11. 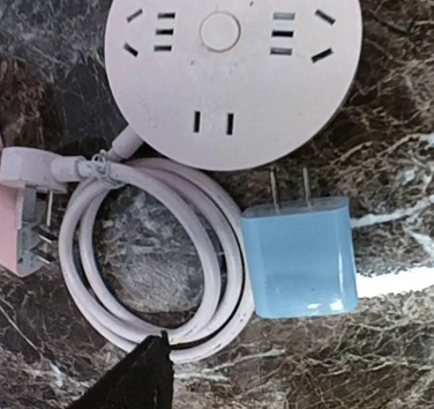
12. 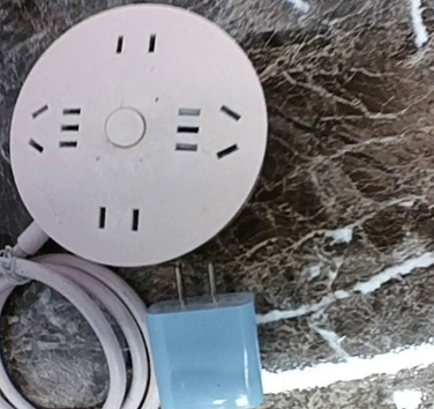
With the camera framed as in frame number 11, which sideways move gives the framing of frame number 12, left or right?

right

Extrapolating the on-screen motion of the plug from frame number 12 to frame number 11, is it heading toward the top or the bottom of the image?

the top

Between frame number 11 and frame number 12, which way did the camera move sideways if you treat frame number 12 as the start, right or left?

left

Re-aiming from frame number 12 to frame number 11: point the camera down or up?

down

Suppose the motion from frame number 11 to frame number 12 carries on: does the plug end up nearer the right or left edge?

left

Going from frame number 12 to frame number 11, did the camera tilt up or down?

down

